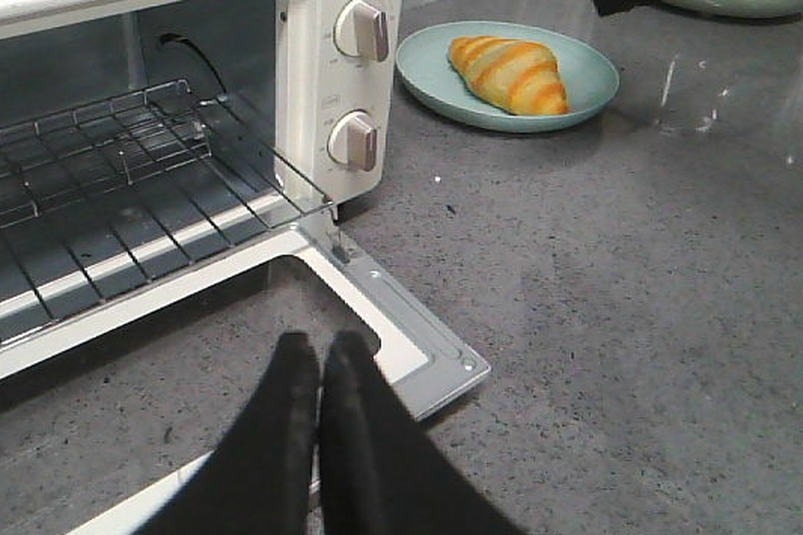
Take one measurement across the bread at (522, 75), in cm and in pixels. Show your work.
Physical span ~ 8.4 cm
Opposite edges: (461, 75), (558, 75)
Apparent span = 558 - 461 = 97 px
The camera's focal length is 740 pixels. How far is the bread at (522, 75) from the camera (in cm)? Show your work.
Depth = focal length * physical span / apparent span = 740 * 8.4 / 97 = 64.1 cm
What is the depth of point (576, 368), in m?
0.408
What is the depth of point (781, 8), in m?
0.790
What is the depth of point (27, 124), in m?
0.489
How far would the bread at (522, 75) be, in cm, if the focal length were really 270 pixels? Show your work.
Depth = focal length * physical span / apparent span = 270 * 8.4 / 97 = 23.4 cm
